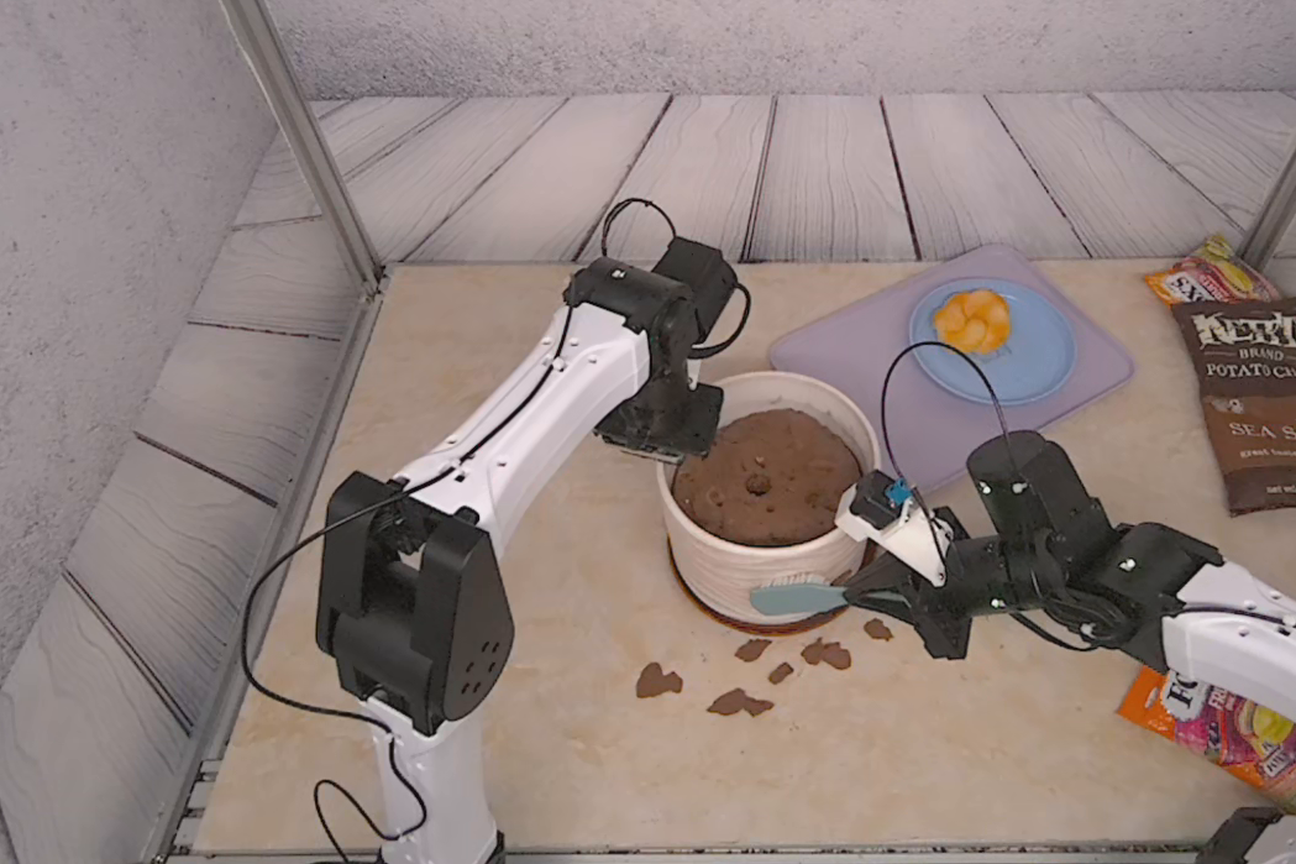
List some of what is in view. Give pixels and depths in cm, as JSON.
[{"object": "brown Kettle chips bag", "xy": [1263, 367], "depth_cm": 107.3}, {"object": "orange snack packet at back", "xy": [1212, 272], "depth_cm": 118.0}, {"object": "small brown mud flake", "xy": [734, 700], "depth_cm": 87.0}]
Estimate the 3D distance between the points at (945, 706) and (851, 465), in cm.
23.7
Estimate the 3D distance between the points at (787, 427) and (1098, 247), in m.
0.586
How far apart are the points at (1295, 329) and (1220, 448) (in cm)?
19.2
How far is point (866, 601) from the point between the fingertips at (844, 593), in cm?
2.2
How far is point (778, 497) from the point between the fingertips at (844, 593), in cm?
13.7
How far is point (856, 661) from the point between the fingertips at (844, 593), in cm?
16.1
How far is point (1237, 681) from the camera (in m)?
0.536
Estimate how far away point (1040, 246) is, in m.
1.260
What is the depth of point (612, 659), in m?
0.900
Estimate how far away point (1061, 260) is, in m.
1.261
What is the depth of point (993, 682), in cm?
88.0
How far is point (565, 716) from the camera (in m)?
0.864
